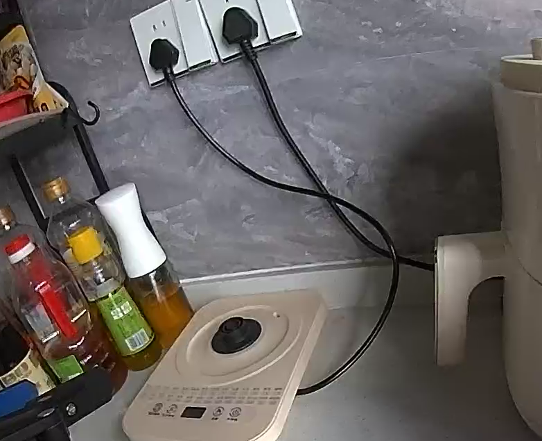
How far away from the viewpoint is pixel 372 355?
1.273ft

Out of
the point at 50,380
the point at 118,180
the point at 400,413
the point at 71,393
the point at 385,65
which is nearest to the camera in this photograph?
the point at 71,393

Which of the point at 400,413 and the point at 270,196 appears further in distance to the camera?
the point at 270,196

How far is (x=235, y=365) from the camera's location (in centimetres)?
39.7

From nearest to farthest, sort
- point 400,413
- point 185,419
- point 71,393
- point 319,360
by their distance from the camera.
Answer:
1. point 71,393
2. point 400,413
3. point 185,419
4. point 319,360

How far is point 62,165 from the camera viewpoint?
54.2cm

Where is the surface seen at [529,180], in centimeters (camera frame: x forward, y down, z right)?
(20.1, -3.0, 13.7)

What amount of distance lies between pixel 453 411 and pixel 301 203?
265 mm

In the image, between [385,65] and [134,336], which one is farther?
[134,336]

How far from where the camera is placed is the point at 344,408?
1.103 feet

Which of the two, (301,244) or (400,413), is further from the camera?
(301,244)

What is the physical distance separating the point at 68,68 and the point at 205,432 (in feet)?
1.51

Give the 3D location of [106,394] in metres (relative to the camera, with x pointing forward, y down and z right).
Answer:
(0.193, 0.083, -0.086)

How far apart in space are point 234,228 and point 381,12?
293 millimetres

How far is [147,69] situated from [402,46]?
10.43 inches

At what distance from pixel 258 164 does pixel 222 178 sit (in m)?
0.05

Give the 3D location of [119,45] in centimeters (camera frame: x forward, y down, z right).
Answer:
(45.2, -21.5, -17.6)

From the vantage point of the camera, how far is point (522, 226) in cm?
22.2

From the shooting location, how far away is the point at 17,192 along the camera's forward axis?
571 millimetres

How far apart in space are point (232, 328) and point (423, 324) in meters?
0.20

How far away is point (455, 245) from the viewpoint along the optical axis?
0.28 m

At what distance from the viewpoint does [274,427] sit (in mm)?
309

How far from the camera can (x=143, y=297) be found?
0.49 m
